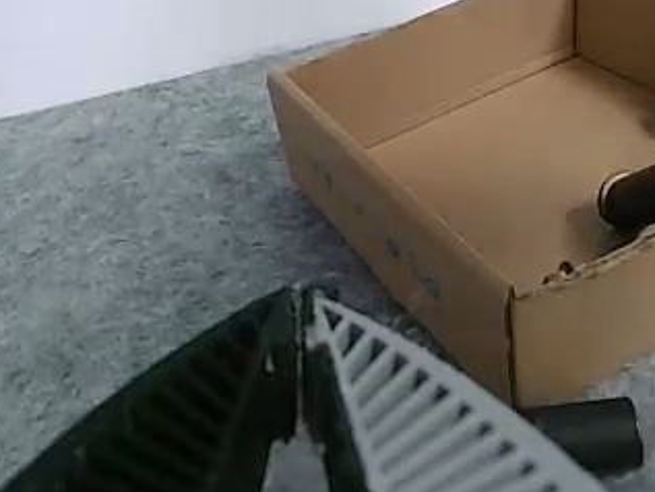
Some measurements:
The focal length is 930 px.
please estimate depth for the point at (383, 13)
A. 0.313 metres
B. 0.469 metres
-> B
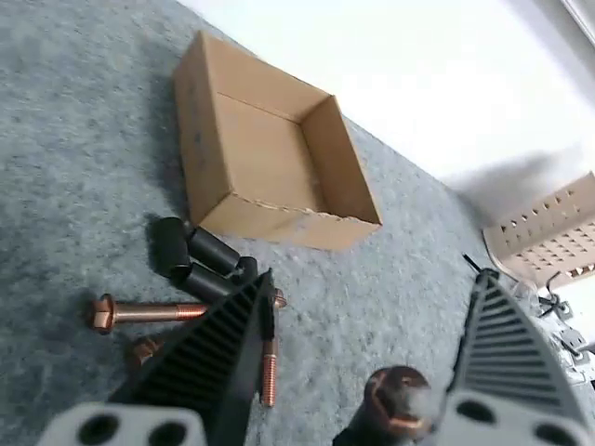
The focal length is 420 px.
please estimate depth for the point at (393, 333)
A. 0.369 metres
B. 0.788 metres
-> A
